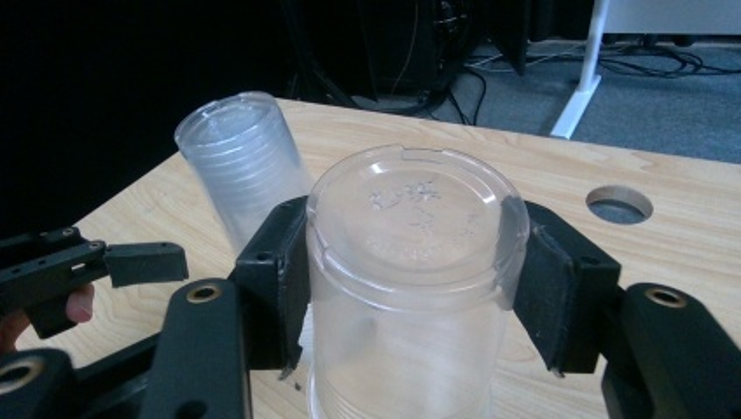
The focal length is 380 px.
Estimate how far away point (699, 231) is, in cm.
29.2
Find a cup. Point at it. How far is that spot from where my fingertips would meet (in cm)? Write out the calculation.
Where the fingertips would meet: at (399, 237), depth ≈ 11.2 cm
Cup: at (418, 213), depth ≈ 8.9 cm
Ahead = object depth − fingertip depth = 8.9 − 11.2 = -2.3 cm
Right of the fingertips ≈ 0.3 cm
Down from the fingertips ≈ -0.7 cm
Distance = √(ahead² + right² + down²) = √((-2.3)² + 0.3² + (-0.7)²) = 2.4 cm
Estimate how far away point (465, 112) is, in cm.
164.5
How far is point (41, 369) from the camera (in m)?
0.054
